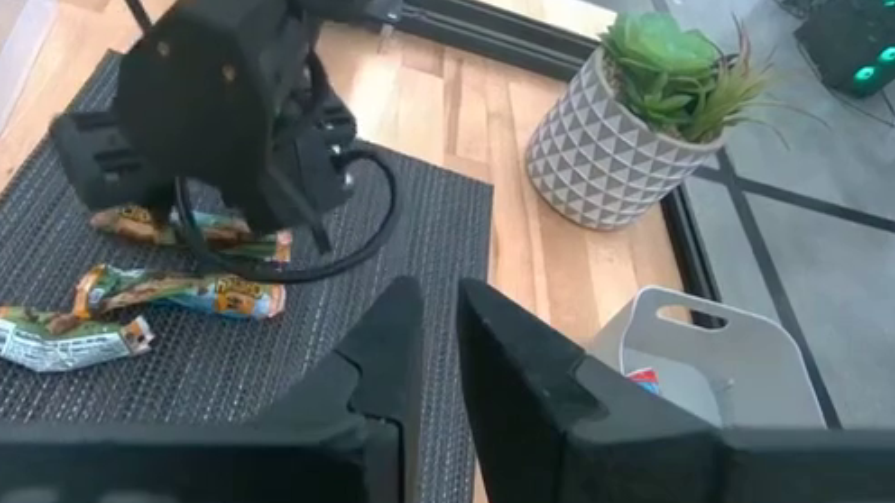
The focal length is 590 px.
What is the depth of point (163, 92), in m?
0.23
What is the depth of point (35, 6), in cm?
44.7
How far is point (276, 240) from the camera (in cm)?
41.8
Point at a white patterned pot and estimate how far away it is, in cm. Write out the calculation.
Location: (607, 166)
Edges: (552, 110), (665, 194)
Size in pixels = sqrt((665 - 552)^2 + (194 - 110)^2) = 141 px
True size: about 12.0 cm
Depth = focal length * true size / size in pixels = 590 * 12.0 / 141 = 50.2 cm
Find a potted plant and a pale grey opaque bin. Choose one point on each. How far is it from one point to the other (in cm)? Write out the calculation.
Potted plant: at (659, 92), depth: about 45.4 cm
Pale grey opaque bin: at (731, 370), depth: about 46.0 cm
Difference across the image: about 22.7 cm
Depth difference = 46.0 - 45.4 = 0.6 cm
Distance = sqrt(difference across the image^2 + depth difference^2) = sqrt(22.7^2 + 0.6^2) = 22.7 cm
